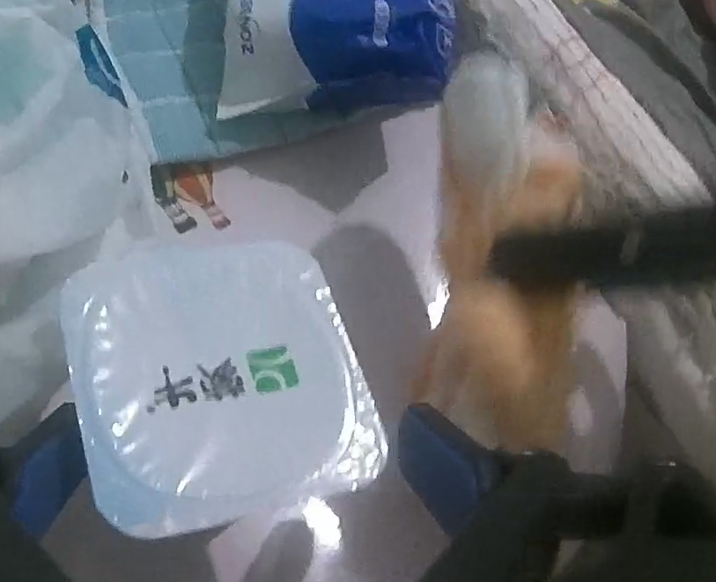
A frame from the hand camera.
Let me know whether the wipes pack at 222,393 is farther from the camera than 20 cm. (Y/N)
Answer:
N.
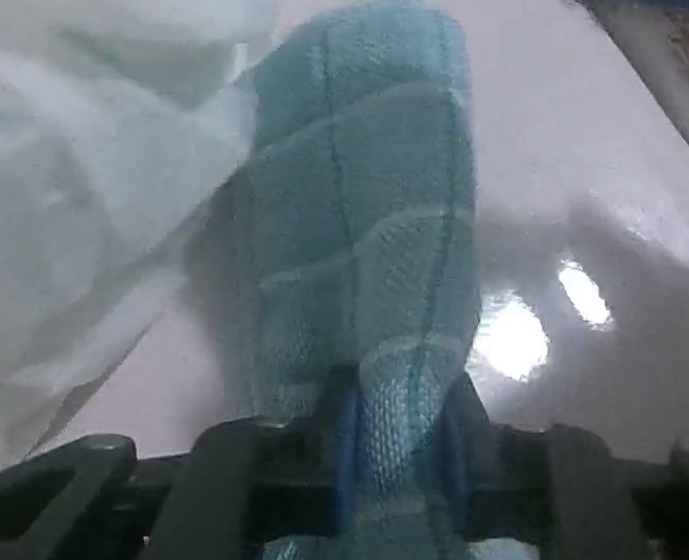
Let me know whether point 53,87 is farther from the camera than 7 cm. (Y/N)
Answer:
Y.
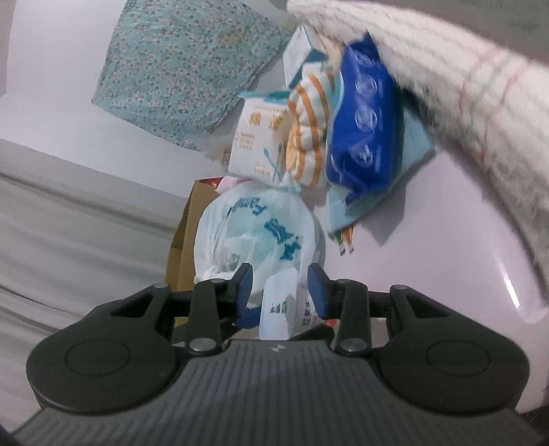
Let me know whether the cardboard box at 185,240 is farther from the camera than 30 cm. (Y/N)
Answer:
Y.
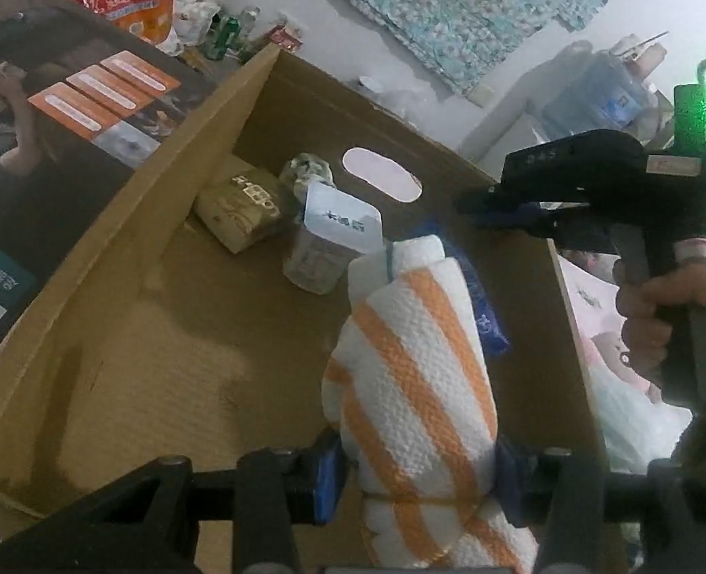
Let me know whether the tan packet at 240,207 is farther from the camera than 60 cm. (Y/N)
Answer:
N.
